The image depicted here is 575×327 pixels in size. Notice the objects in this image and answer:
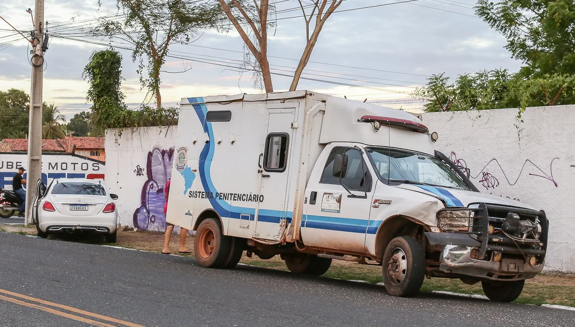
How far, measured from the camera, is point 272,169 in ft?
36.6

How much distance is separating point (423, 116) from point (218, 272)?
224 inches

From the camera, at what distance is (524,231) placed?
873cm

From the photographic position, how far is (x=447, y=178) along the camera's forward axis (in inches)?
400

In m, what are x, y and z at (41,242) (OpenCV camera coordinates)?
(-5.31, 1.70, 15.32)

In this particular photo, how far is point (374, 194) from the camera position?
31.3ft

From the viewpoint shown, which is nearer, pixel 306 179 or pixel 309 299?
pixel 309 299

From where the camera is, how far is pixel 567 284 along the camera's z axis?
436 inches

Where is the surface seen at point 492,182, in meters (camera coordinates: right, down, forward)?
(3.78, 0.34, 13.09)

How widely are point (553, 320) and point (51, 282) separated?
6.25m

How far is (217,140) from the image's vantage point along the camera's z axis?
1236 cm

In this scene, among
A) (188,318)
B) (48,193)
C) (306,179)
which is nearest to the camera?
(188,318)

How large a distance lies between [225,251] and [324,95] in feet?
10.5

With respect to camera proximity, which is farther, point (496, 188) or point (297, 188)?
point (496, 188)

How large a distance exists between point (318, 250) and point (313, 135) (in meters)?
1.73

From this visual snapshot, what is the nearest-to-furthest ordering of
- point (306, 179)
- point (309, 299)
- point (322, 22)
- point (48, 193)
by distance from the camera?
point (309, 299)
point (306, 179)
point (48, 193)
point (322, 22)

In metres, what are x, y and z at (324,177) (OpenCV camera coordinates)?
(0.55, 0.21, 10.41)

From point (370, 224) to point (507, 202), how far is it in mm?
1782

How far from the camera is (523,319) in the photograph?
299 inches

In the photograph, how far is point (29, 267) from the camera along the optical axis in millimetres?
10844

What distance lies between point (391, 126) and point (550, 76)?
5331 mm

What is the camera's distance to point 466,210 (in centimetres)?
852

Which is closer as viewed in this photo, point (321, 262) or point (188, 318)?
point (188, 318)
